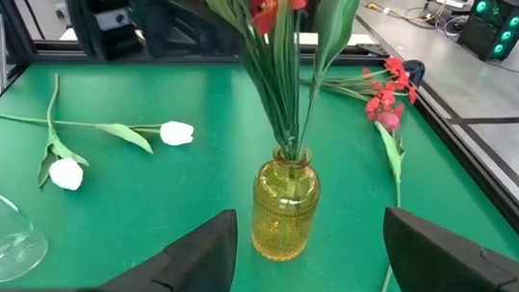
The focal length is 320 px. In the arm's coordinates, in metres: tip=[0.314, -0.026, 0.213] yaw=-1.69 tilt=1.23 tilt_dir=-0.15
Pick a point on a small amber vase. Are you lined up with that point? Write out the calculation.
Small amber vase: pixel (284, 218)
Spot straight below the gripper: below the picture
Error right in the picture ≈ 0.005 m
Error up in the picture ≈ 0.120 m
Picture right, in the arm's axes = (cos(yaw), sin(yaw)) = (cos(-1.69), sin(-1.69)) = (-0.119, -0.993)
Picture up, in the arm's axes = (-sin(yaw), cos(yaw)) = (0.993, -0.119)
Move = error right × picture right + error up × picture up = 0.005 × (-0.119, -0.993) + 0.120 × (0.993, -0.119) = (0.119, -0.019) m
Goal = tip + move = (0.314, -0.026) + (0.119, -0.019) = (0.433, -0.045) m
Length of the move = √(0.119² + (-0.019)²) = 0.121 m
Lined up (within 0.02 m)? 0.121 ≥ 0.02, so no
